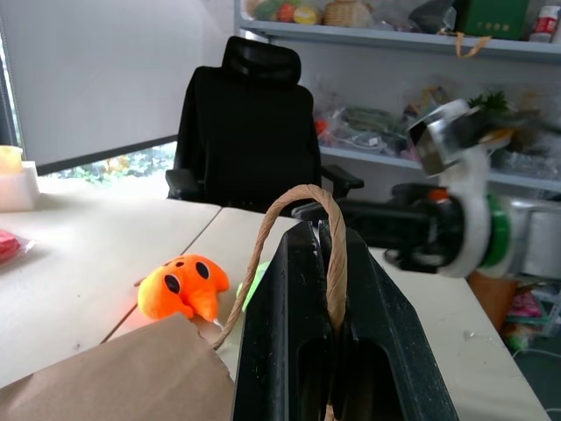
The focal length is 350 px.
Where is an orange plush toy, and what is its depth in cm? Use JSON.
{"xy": [186, 285], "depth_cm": 34.7}
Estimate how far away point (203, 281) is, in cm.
35.6
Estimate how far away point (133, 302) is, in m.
0.371
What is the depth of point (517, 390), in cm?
31.6
